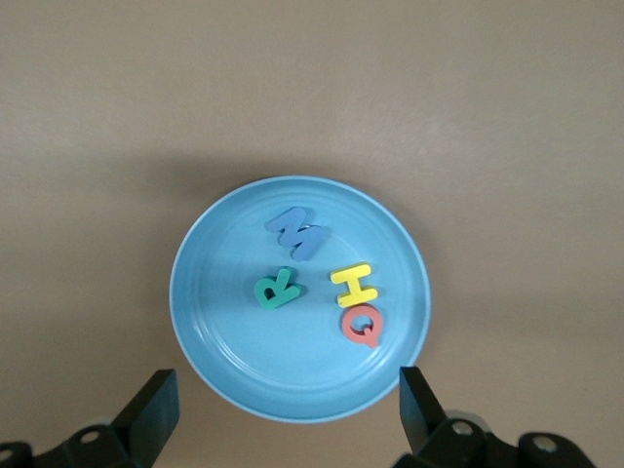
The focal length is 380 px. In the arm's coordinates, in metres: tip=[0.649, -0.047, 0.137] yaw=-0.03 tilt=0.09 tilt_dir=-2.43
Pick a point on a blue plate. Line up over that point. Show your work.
Blue plate: pixel (285, 363)
Spot straight below the gripper: (310, 279)
Error right in the image ≈ -0.023 m
Error up in the image ≈ -0.073 m
Image right, in the arm's axes = (cos(yaw), sin(yaw)) = (cos(-0.03), sin(-0.03)) = (1.000, -0.030)
Image up, in the arm's axes = (-sin(yaw), cos(yaw)) = (0.030, 1.000)
Move = error right × image right + error up × image up = -0.023 × (1.000, -0.030) + (-0.073) × (0.030, 1.000) = (-0.025, -0.072) m
Goal = tip + move = (0.649, -0.047) + (-0.025, -0.072) = (0.624, -0.119) m
Distance to move = √((-0.025)² + (-0.072)²) = 0.076 m
Lined up already (within 0.02 m)? 0.076 ≥ 0.02, so no
